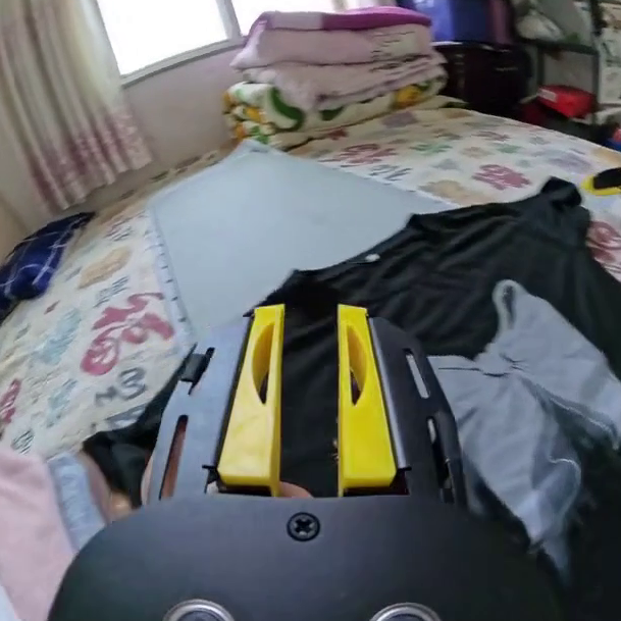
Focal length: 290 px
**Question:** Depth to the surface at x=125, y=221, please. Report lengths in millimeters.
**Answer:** 1011 millimeters

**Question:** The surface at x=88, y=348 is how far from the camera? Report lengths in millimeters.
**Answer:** 483 millimeters

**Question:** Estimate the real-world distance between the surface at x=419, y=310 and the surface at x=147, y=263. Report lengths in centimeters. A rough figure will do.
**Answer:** 66 centimeters

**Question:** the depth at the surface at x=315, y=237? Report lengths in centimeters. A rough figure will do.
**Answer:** 54 centimeters

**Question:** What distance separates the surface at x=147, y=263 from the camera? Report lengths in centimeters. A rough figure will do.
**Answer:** 67 centimeters

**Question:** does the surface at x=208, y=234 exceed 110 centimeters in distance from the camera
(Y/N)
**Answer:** N

